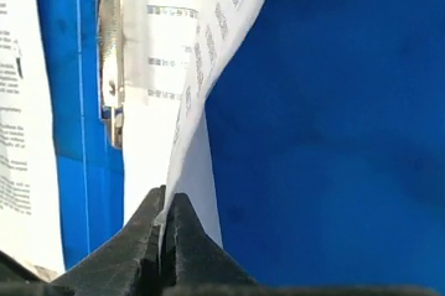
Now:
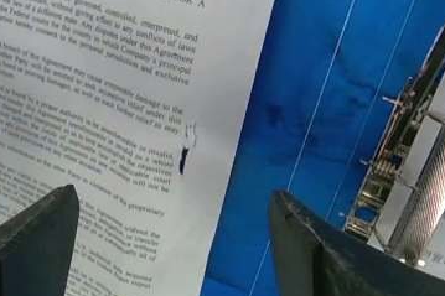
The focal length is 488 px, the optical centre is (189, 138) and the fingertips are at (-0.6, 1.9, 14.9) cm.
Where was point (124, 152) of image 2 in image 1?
out of view
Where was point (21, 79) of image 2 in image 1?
out of view
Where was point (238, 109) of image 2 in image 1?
[36, 24]
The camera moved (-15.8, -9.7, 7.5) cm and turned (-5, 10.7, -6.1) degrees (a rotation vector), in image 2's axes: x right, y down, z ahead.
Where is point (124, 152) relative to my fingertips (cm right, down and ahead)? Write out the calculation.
Same point in image 1: out of view, so can't triangulate
Depth ~ 22.5 cm
Right of the camera = (x - centre x) * depth / focal length = (124 - 189) * 22.5 / 488 = -3.0 cm
Down from the camera = (y - centre y) * depth / focal length = (152 - 138) * 22.5 / 488 = 0.6 cm
Offset = (right, down, depth) - fingertips = (-3.0, 0.6, 22.5) - (-0.6, 1.9, 14.9) = (-2.4, -1.3, 7.6) cm
If I closed now, would that point be between the fingertips? no
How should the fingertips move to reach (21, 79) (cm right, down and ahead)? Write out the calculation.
Same point in image 1: out of view, so can't triangulate
Depth ~ 23.5 cm
Right of the camera = (x - centre x) * depth / focal length = (21 - 189) * 23.5 / 488 = -8.1 cm
Down from the camera = (y - centre y) * depth / focal length = (79 - 138) * 23.5 / 488 = -2.8 cm
Offset = (right, down, depth) - fingertips = (-8.1, -2.8, 23.5) - (-0.6, 1.9, 14.9) = (-7.5, -4.7, 8.6) cm
If I closed now, would that point be between the fingertips? no
